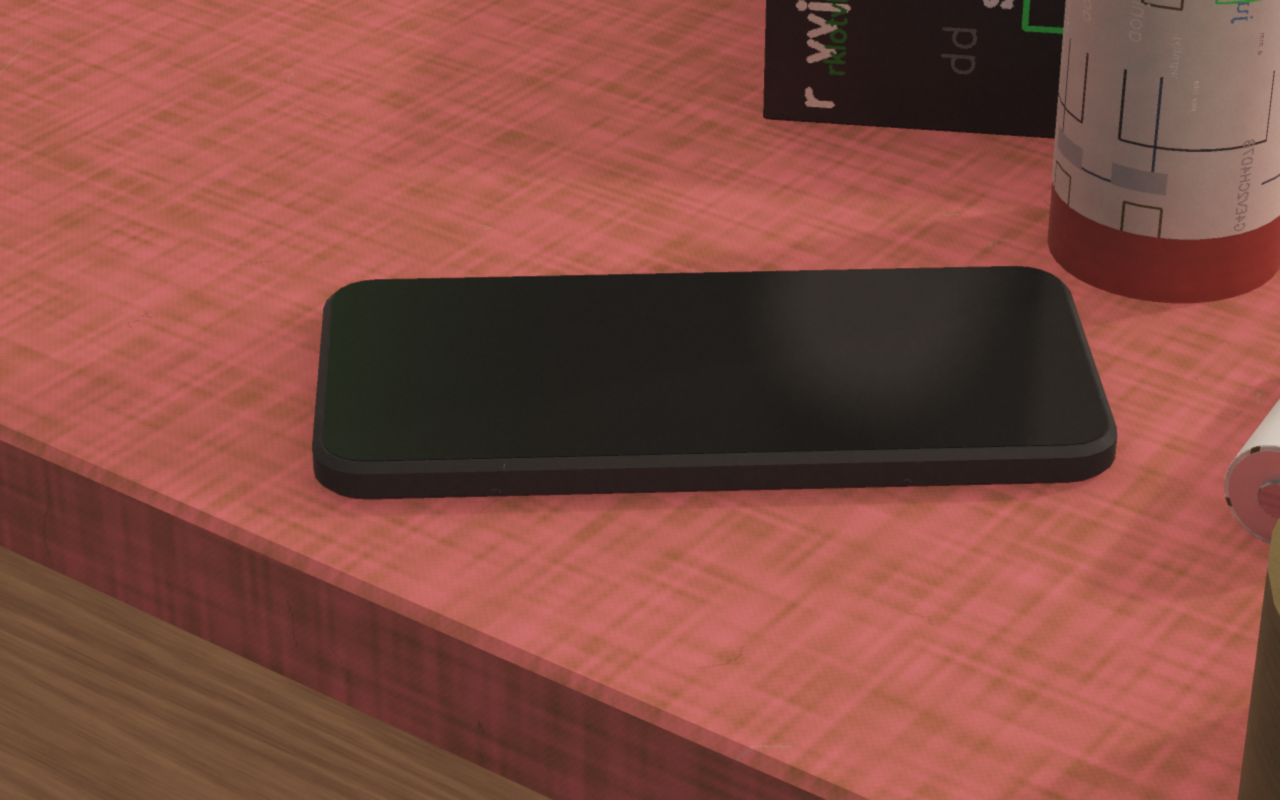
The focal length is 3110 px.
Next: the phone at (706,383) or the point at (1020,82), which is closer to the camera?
Of the point at (1020,82) and the phone at (706,383), the one nearer the lens is the phone at (706,383).
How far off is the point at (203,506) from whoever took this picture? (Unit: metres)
In this image, the depth of the point at (203,506) is roughly 0.574m.
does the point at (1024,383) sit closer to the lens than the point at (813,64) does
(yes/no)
yes
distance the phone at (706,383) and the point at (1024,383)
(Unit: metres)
The distance separating the phone at (706,383) and the point at (1024,383) is roughly 0.061m.
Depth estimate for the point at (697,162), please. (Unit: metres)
In camera coordinates, the point at (697,162) has a depth of 0.695m.
